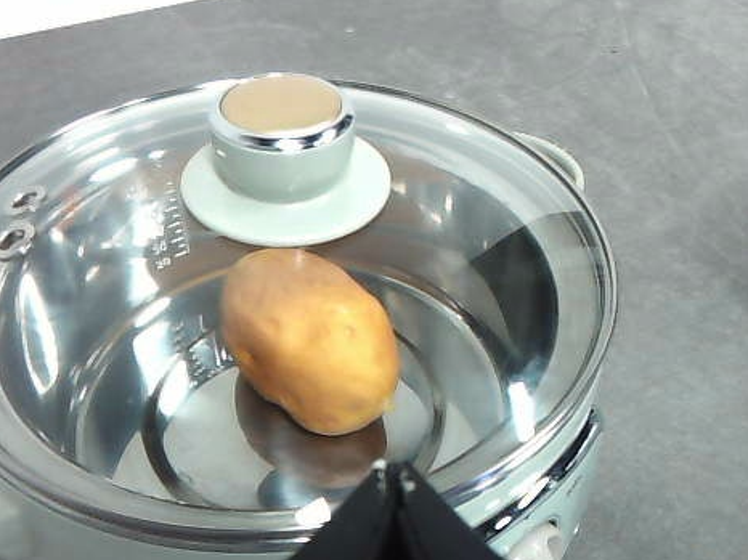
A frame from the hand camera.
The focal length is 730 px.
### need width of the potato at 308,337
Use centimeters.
It measures about 8.8 centimeters.

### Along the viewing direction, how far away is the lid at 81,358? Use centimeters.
29.9 centimeters, roughly.

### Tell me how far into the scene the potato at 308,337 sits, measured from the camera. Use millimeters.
286 millimeters, roughly.

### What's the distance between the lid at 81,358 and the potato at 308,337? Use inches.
About 3.8 inches.

